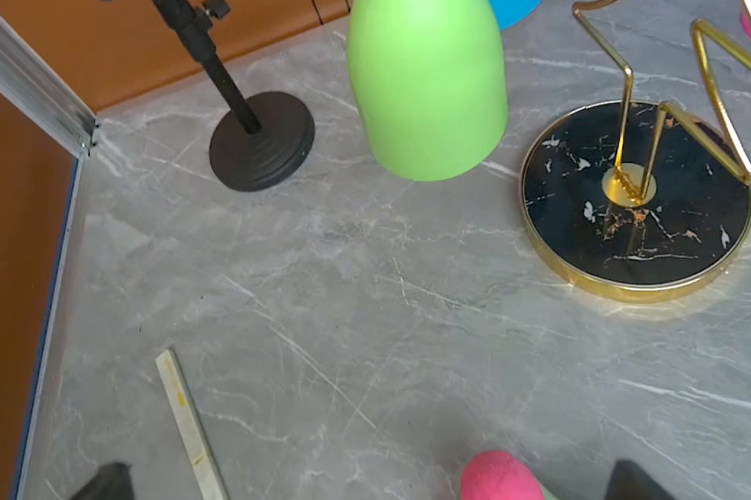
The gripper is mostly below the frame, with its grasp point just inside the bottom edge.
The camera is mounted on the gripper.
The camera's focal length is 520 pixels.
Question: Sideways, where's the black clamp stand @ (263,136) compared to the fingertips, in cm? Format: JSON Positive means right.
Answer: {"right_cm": -10.0}

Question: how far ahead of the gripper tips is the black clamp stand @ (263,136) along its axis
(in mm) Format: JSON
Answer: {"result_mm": 421}

